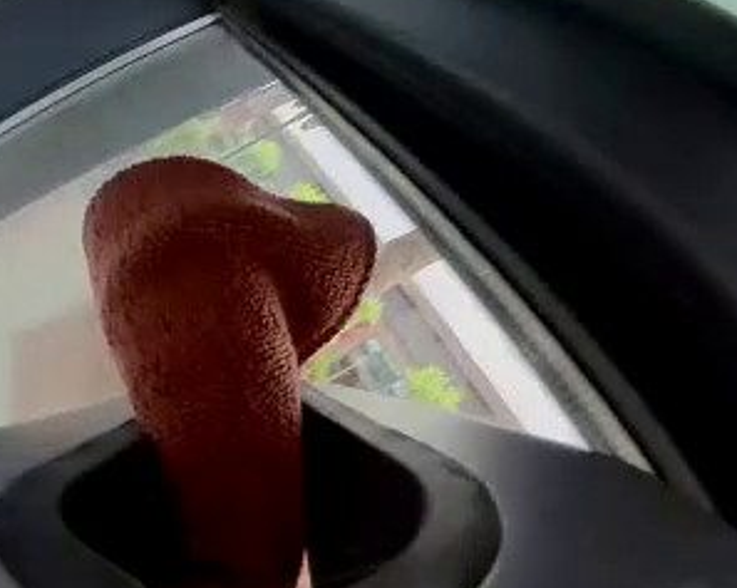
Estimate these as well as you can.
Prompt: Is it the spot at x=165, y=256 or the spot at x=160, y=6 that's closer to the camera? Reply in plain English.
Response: Looks like the spot at x=165, y=256.

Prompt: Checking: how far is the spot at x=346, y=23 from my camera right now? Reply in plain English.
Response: The camera is 13.7 cm from the spot at x=346, y=23.

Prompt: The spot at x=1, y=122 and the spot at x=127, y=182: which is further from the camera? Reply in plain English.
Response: The spot at x=1, y=122, it's more distant.

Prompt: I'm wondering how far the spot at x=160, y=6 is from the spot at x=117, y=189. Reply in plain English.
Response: The distance is about 37.0 cm.

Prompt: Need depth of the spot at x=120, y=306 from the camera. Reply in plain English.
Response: The camera is 6.8 cm from the spot at x=120, y=306.

